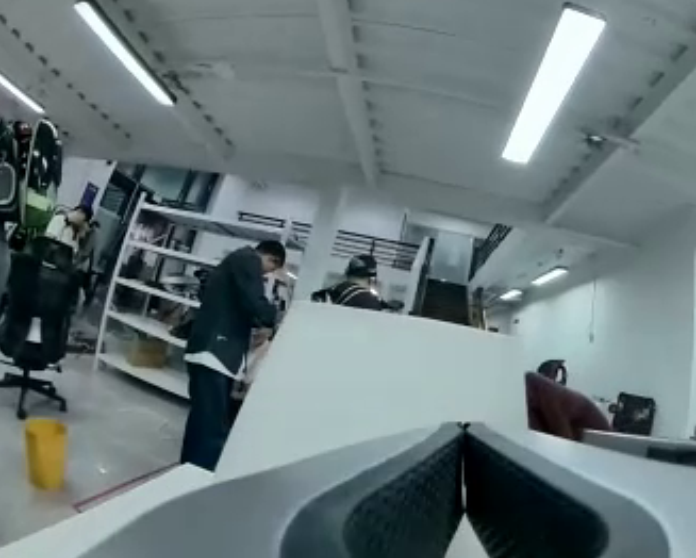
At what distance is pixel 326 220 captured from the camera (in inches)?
140.85

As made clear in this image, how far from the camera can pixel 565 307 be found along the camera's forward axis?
13.851 ft

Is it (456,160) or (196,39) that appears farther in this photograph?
(456,160)

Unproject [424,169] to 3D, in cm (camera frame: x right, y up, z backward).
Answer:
(77.0, 117.8, -324.8)

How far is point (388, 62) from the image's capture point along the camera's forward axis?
2.018 metres

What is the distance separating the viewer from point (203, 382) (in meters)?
1.544

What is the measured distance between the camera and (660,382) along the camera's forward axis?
197.7cm

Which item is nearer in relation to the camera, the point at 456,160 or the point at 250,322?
the point at 250,322

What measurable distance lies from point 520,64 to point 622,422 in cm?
343.8

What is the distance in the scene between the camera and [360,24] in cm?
177.5

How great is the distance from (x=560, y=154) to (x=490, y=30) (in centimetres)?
131.0

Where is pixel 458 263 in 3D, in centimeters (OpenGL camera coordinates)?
(172.8, 25.4, -486.9)

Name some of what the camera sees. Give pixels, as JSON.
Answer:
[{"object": "cloth", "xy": [556, 407]}]

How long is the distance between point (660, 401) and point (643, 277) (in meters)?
1.399

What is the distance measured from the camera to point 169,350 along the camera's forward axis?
374.5 centimetres

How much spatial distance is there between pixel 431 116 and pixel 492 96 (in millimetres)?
580

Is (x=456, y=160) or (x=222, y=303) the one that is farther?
(x=456, y=160)

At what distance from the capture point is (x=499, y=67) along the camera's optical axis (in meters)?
1.682
